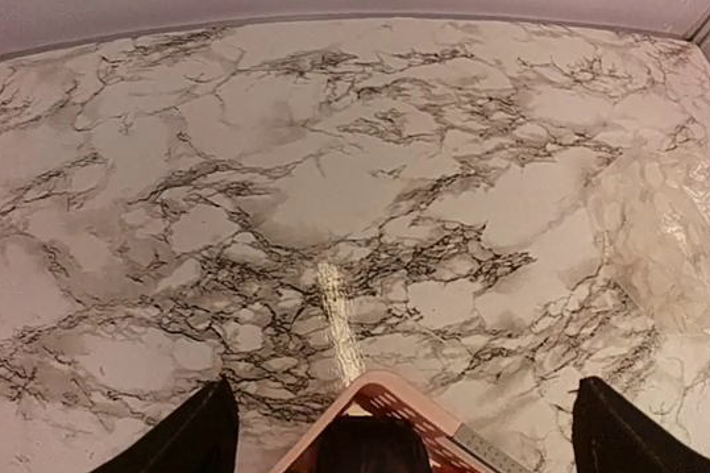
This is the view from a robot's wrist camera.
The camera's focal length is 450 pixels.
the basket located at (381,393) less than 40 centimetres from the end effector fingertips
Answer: yes
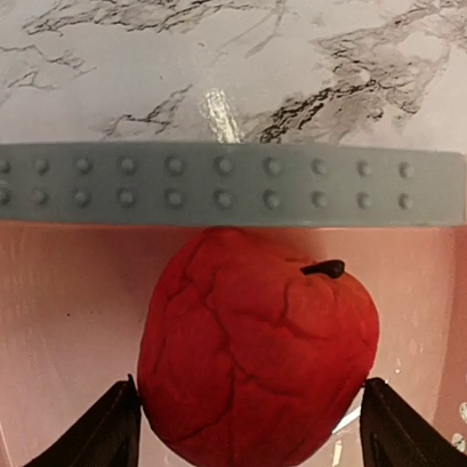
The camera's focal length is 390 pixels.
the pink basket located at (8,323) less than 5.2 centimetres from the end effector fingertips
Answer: no
